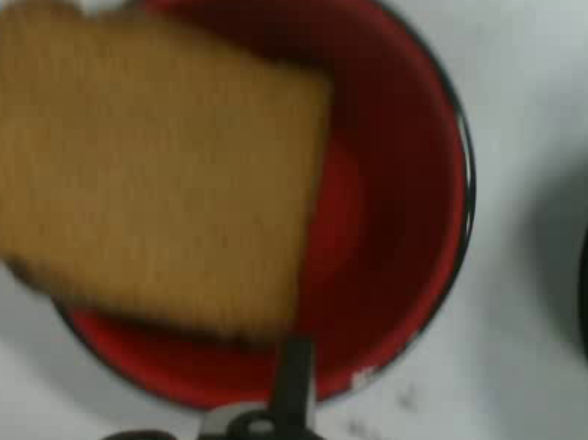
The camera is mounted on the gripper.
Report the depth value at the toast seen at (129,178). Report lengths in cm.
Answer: Looks like 29.3 cm.
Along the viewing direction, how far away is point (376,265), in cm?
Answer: About 34.0 cm.
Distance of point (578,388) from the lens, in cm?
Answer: Point (578,388) sits about 34.1 cm away.
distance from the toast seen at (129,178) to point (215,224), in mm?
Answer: I'd say 32 mm.
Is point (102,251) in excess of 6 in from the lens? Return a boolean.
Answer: True
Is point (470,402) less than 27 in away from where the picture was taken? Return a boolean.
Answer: True
